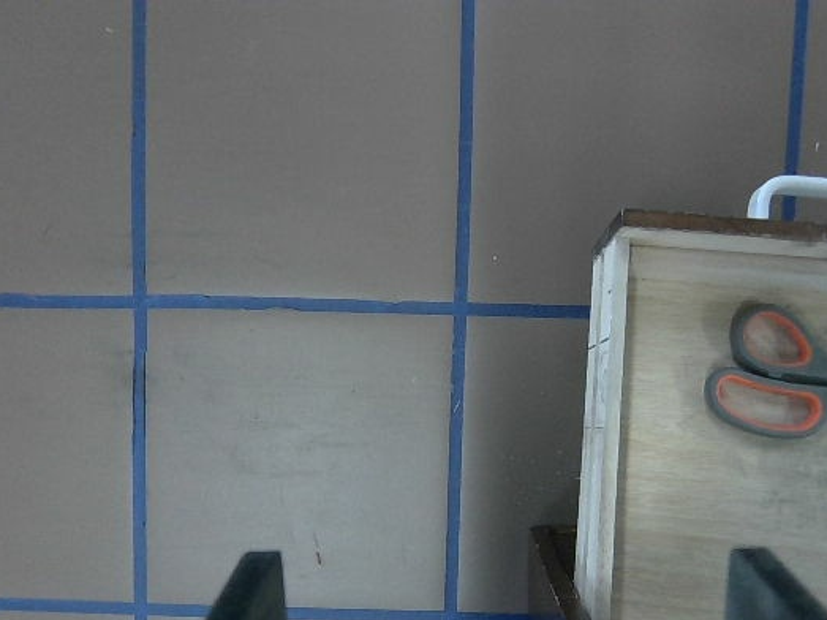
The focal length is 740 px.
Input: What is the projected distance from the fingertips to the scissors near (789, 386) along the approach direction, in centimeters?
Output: around 27.7 centimeters
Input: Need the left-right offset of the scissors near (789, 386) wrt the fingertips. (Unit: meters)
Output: right 0.179 meters
